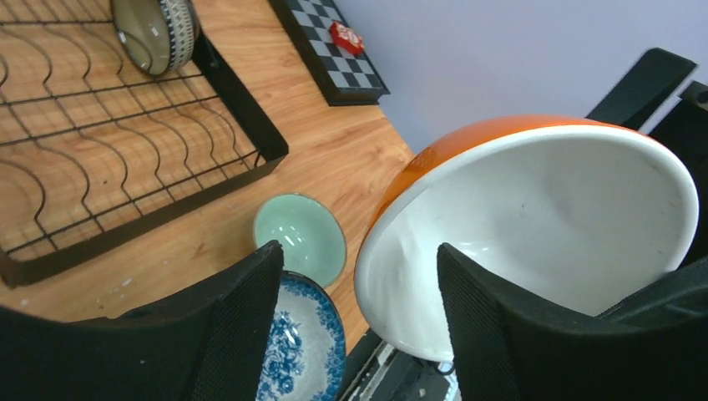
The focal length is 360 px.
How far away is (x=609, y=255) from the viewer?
0.481ft

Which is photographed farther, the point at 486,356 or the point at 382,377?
the point at 382,377

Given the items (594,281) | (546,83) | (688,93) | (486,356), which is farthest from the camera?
(546,83)

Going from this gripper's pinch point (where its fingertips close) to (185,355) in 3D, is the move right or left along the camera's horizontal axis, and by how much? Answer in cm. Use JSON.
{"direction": "left", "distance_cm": 3.2}

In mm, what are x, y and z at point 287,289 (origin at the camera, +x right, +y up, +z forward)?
(-66, -77, 325)

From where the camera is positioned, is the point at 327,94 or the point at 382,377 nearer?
the point at 382,377

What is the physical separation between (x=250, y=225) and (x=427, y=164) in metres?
0.37

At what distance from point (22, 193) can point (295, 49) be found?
0.50 meters

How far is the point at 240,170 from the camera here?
462mm

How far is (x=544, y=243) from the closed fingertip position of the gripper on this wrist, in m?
0.09

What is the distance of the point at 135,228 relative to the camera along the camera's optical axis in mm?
319

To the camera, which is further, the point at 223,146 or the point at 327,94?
the point at 327,94

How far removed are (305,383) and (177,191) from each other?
0.25 metres

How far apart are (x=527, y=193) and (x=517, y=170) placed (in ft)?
0.04

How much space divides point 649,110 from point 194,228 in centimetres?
40.1

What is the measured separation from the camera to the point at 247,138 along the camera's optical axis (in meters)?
0.48

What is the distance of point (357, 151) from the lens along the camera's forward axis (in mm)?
657

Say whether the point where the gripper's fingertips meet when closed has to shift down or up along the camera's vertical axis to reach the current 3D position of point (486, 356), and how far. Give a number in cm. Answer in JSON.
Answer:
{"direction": "down", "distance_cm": 1.9}

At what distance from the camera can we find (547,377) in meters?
0.06

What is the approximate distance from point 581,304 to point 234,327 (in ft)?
0.47

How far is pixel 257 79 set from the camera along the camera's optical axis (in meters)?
0.58

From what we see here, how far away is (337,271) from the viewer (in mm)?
417

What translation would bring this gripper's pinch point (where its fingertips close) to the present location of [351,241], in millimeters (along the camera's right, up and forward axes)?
(-12, -36, 391)

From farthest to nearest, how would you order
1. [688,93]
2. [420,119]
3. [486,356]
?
[420,119]
[688,93]
[486,356]

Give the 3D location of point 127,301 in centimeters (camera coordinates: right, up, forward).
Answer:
(-21.2, -8.8, 32.5)

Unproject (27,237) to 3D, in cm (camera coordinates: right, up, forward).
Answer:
(-28.1, -2.8, 30.1)

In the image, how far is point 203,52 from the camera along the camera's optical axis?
1.492 feet
